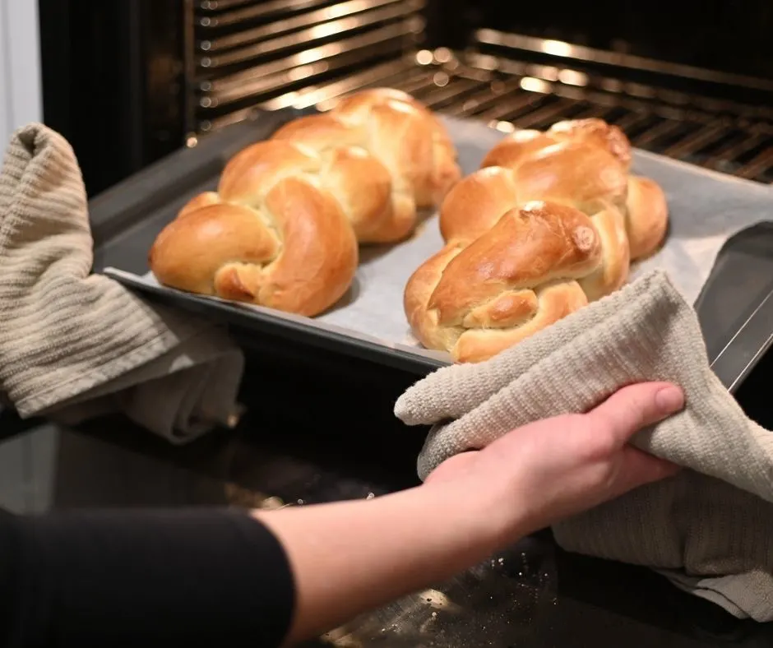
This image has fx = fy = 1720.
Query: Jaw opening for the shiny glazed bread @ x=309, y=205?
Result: Approximately 11.3 centimeters
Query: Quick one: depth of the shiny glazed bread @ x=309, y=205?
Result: Approximately 115.0 centimeters
